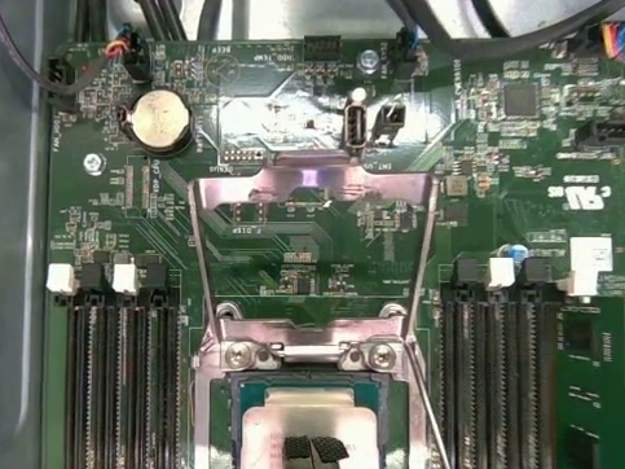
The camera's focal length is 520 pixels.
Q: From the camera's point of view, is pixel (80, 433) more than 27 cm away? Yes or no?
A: No.
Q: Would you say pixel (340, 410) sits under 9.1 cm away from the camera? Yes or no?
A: No.
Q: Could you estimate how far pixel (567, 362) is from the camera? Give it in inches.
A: 6 in.
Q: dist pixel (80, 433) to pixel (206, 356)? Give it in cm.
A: 5 cm.
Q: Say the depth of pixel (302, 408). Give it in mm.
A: 160 mm.
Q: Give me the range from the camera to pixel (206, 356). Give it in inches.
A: 7 in.
